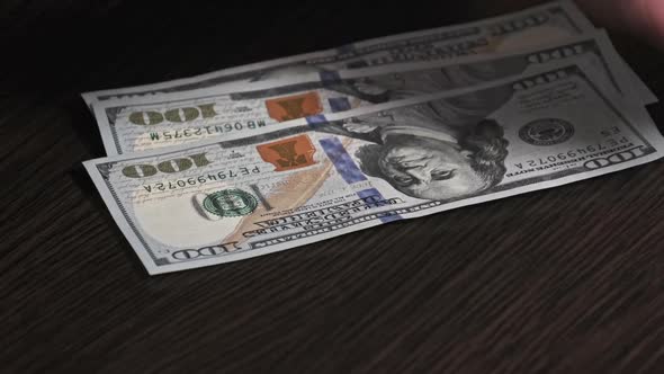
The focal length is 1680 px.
farther of point 418,300 and the hundred dollar bill near 328,96:
The hundred dollar bill near 328,96.
spatial distance point 576,147 to the hundred dollar bill near 328,96:
77mm.
camera depth of point 576,147:
466mm.
point 514,167 depth estimate:
460mm.
